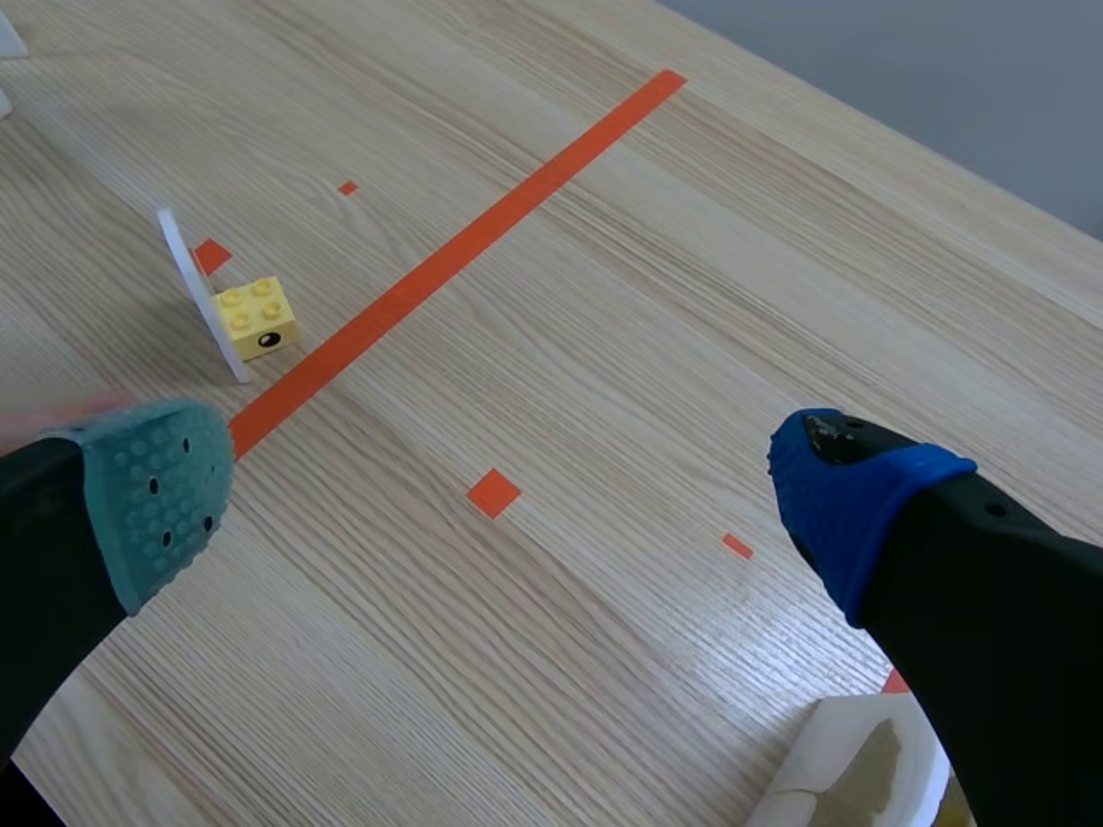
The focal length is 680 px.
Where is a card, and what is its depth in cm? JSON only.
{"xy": [199, 293], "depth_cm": 31.9}
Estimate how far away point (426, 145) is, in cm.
43.0
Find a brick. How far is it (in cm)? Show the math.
Location: (254, 312)
Endpoints: (244, 284), (269, 352)
Size in pixels = √((269 - 244)² + (352 - 284)²) = 72 px
Real size ≈ 3.7 cm
Distance from the camera = focal length × real size / size in pixels = 680 × 3.7 / 72 = 34.9 cm
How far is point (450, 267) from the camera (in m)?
0.39
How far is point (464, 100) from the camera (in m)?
0.45
